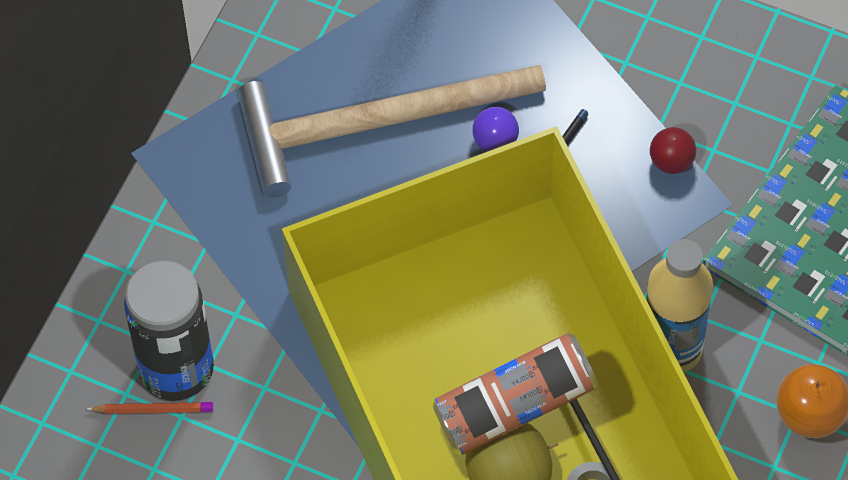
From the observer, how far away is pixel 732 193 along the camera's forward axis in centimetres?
272.8

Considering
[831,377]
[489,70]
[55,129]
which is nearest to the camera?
[831,377]

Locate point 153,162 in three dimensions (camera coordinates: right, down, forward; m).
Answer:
(-0.249, -0.071, 2.750)

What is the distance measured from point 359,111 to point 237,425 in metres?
0.323

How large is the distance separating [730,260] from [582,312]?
14.1 centimetres

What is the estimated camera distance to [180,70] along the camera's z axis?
3.424m

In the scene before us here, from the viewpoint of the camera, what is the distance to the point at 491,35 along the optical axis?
9.219ft

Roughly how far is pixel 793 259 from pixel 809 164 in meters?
0.100

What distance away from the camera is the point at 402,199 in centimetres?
261.3

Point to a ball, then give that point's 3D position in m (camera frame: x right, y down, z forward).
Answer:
[673,150], at (0.226, -0.081, 2.703)

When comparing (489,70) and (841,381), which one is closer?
(841,381)

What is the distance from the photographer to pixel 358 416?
8.347 feet

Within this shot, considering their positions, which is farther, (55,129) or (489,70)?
(55,129)

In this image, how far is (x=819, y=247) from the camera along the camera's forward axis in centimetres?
268.3

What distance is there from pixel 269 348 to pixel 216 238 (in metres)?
0.122

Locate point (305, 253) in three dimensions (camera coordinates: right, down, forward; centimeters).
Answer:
(-10.4, 1.2, 262.5)

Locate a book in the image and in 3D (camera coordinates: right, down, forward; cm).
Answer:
(798,231), at (33.7, -0.8, 269.1)

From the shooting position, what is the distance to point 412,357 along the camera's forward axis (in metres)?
2.650

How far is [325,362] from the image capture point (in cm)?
262.2
